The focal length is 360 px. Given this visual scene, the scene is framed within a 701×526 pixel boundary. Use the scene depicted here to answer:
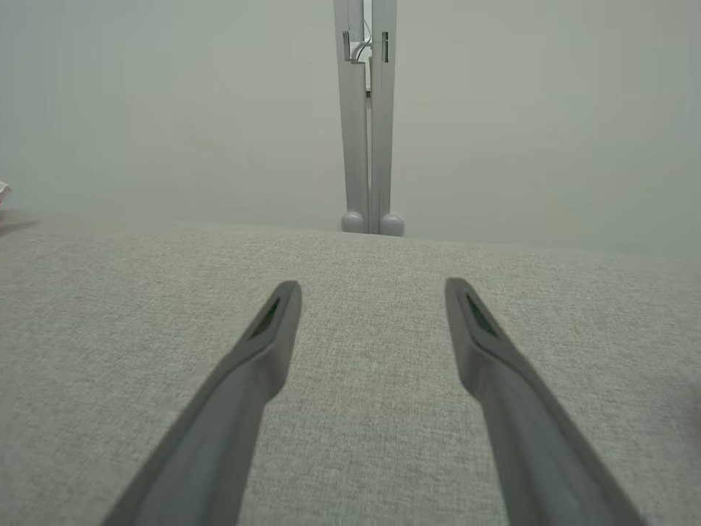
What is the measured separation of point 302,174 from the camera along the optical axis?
0.605 metres

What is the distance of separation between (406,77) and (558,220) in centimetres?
31.4

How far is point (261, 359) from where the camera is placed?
0.080m

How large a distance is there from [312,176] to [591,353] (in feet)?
1.630

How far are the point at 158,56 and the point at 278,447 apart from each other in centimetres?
61.2

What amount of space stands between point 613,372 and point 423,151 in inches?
16.73

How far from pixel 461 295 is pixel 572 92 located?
48.9 cm

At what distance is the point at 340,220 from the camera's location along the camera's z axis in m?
0.639

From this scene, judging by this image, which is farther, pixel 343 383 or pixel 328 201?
pixel 328 201

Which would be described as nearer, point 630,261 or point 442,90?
point 630,261

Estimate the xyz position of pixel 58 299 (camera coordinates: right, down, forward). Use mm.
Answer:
(-195, 24, 240)

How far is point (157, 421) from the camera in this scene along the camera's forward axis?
16.2cm

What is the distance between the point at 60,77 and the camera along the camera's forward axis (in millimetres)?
595

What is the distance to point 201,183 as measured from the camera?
656mm

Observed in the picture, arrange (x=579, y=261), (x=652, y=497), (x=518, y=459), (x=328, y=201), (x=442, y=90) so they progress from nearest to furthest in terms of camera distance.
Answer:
1. (x=518, y=459)
2. (x=652, y=497)
3. (x=579, y=261)
4. (x=442, y=90)
5. (x=328, y=201)

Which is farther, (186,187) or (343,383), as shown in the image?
(186,187)

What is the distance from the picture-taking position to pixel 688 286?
23.9 centimetres

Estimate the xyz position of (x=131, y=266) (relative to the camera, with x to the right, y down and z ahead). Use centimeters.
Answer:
(-16.4, 0.3, 27.2)

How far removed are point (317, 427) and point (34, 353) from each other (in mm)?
169

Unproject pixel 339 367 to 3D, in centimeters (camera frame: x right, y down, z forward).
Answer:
(-0.5, 5.3, 18.4)

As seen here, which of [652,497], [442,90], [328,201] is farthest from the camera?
[328,201]

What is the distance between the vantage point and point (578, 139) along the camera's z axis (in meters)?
0.477

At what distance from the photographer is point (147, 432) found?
0.158 meters
